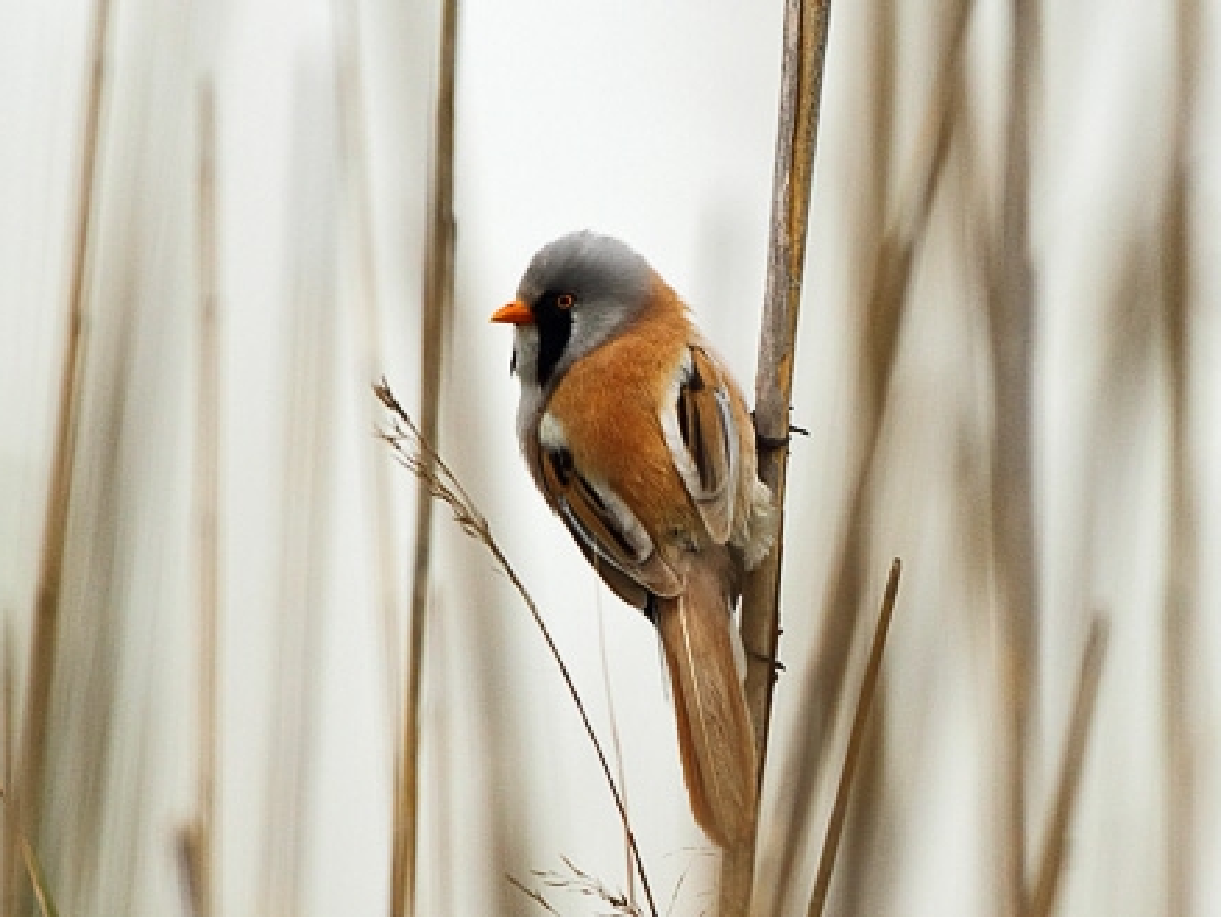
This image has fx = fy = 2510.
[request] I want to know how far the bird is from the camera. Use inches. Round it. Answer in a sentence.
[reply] The distance between the camera and the bird comes out to 22 in.
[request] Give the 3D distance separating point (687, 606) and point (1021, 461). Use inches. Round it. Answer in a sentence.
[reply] The segment joining point (687, 606) and point (1021, 461) has a length of 3 in.
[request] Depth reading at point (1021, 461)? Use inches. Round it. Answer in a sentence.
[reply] From the lens, point (1021, 461) is about 18 in away.
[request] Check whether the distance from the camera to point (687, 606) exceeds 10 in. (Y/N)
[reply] Y.
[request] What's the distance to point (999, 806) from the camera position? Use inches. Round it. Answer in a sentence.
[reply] In this image, the depth of point (999, 806) is roughly 18 in.
